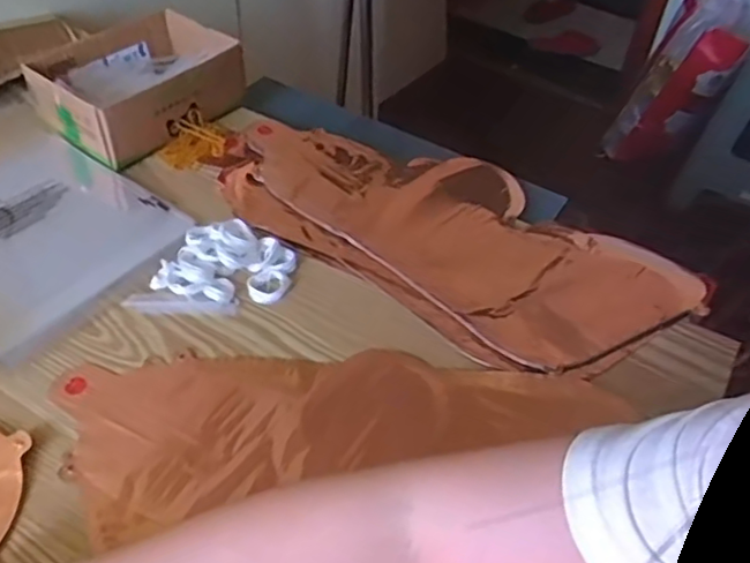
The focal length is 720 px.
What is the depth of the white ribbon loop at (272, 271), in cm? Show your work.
Edges: (281, 242), (256, 303)
Real size: about 5.6 cm
Size in pixels = sqrt((281 - 256)^2 + (303 - 242)^2) = 66 px
Distance = focal length * real size / size in pixels = 720 * 5.6 / 66 = 61.1 cm
